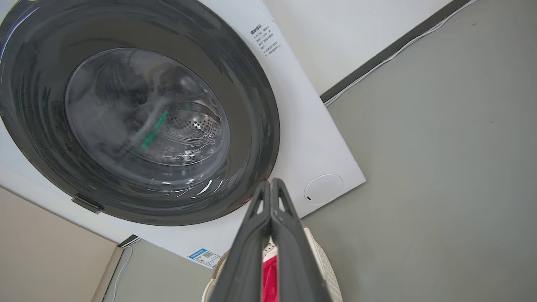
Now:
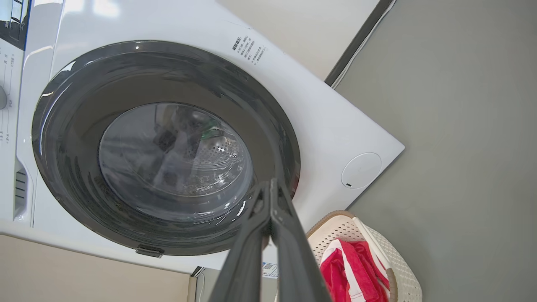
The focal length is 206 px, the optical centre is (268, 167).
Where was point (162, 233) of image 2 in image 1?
[108, 189]
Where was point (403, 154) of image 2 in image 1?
[362, 186]
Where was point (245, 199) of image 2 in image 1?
[211, 179]
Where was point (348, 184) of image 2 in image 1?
[308, 198]
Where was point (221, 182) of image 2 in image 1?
[187, 157]
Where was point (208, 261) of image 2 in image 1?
[148, 233]
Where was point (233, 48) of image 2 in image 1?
[251, 32]
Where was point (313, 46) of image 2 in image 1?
[317, 62]
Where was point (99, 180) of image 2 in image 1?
[57, 106]
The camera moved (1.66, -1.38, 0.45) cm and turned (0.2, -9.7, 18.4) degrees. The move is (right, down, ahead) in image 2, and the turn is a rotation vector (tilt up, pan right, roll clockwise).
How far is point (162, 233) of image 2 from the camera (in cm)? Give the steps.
In image 1: (108, 189)
Lens distortion: small
Corrected for the turn = (108, 189) rotated by (-0.2, 9.7, -18.4) degrees = (170, 227)
Disparity in x = 170 − 162 = 8 px, too small to triangulate
Depth ≈ 53.6 cm
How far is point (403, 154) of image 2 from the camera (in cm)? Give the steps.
In image 1: (362, 186)
Lens distortion: small
Corrected for the turn = (362, 186) rotated by (-0.2, 9.7, -18.4) degrees = (409, 149)
Disparity in x = 409 − 403 = 6 px, too small to triangulate
Depth ≈ 51.6 cm
